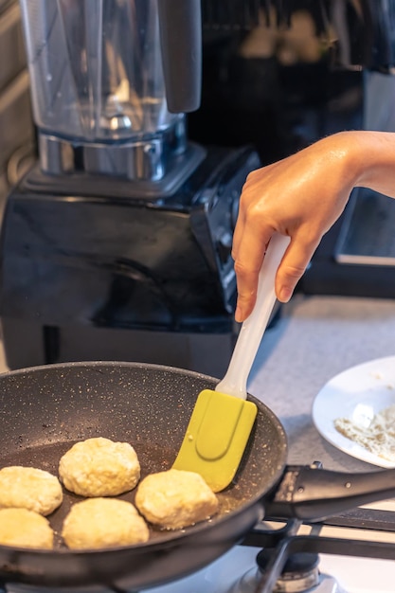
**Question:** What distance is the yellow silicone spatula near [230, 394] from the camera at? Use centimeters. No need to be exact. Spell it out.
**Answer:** one hundred thirteen centimetres

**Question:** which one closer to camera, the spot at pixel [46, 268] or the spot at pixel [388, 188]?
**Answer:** the spot at pixel [388, 188]

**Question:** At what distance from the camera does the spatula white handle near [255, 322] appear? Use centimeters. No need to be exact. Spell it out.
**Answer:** one hundred fourteen centimetres

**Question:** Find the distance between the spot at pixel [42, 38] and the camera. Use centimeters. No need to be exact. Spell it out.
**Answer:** one hundred forty-one centimetres

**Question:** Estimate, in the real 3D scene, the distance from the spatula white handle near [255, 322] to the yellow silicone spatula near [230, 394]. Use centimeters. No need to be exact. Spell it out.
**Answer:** seven centimetres

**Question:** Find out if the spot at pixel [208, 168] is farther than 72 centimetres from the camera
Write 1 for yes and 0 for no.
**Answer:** 1

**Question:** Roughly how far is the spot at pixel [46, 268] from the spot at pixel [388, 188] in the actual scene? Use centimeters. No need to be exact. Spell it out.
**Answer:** thirty-nine centimetres

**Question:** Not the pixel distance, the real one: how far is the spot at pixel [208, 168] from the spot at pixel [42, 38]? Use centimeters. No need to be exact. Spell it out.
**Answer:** twenty-three centimetres

